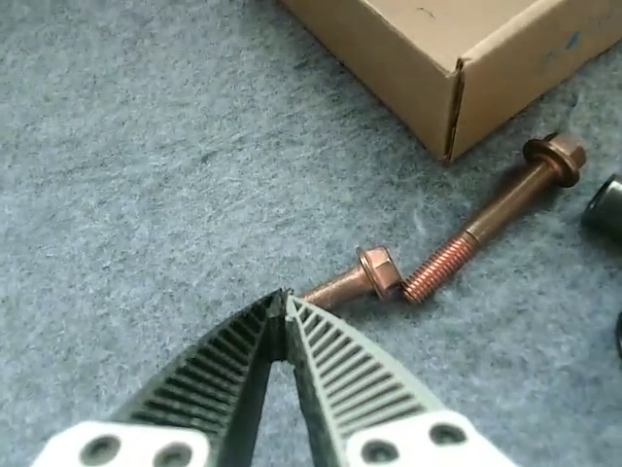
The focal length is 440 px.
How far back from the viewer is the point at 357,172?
174 millimetres

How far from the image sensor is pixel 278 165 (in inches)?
7.22

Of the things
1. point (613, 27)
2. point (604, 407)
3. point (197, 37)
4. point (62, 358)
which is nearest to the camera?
point (604, 407)

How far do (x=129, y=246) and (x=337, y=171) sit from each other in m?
0.094

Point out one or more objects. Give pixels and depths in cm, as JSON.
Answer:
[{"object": "loose bolt", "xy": [354, 280], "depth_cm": 14.7}]

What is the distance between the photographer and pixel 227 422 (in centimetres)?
8.1

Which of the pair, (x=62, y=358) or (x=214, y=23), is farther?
(x=214, y=23)

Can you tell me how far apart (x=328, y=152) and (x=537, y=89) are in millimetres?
80

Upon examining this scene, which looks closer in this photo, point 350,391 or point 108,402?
point 350,391

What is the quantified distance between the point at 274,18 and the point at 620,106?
15.0 cm

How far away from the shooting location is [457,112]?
138 mm

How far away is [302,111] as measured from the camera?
0.190m

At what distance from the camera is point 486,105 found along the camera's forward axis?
0.144 m

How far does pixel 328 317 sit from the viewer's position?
114mm

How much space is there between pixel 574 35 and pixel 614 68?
1.55 inches

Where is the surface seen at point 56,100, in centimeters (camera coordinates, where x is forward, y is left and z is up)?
(22.6, 13.0, 6.8)

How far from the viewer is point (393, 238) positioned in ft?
0.533

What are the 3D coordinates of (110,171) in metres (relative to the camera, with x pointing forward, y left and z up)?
(0.203, 0.092, 0.028)
